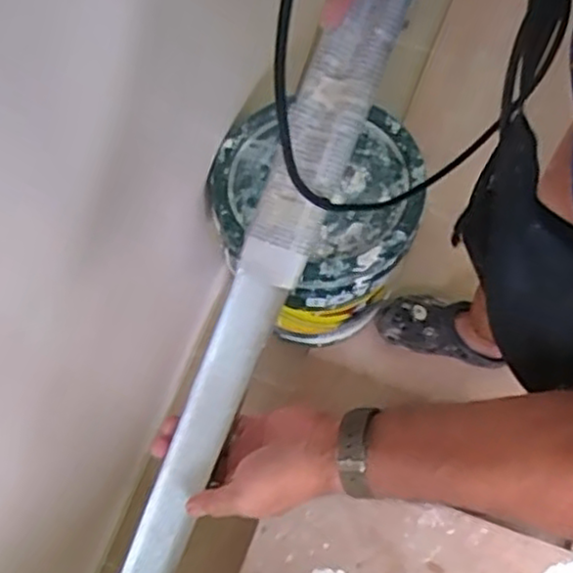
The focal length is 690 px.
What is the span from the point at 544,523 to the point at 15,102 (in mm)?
465

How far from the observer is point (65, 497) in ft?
2.993

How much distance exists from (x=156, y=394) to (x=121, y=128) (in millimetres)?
584

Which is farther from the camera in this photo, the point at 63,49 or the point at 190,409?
the point at 63,49

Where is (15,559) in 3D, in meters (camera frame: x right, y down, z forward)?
(-0.350, 0.351, 0.821)

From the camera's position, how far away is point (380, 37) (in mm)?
464

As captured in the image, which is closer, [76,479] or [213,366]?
[213,366]

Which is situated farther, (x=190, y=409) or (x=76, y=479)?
(x=76, y=479)

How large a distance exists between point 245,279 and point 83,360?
0.413 meters

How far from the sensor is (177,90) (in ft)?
2.665

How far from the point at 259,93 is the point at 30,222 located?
2.062 feet

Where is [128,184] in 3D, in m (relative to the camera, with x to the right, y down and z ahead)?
(-0.173, -0.105, 0.771)

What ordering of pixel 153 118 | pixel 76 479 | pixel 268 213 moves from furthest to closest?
1. pixel 76 479
2. pixel 153 118
3. pixel 268 213

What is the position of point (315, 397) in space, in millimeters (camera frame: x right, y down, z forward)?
(49, 204, 1223)

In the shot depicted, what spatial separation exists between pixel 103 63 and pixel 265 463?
1.262 feet

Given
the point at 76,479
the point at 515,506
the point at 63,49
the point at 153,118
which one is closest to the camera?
the point at 515,506

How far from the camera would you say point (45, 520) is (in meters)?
0.876

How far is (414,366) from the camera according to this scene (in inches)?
49.81

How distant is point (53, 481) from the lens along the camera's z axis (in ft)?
2.794

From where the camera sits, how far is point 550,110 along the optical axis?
150.9 cm

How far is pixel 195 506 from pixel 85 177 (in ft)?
1.099

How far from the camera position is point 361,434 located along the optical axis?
42.7 cm

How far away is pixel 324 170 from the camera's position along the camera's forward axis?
465mm
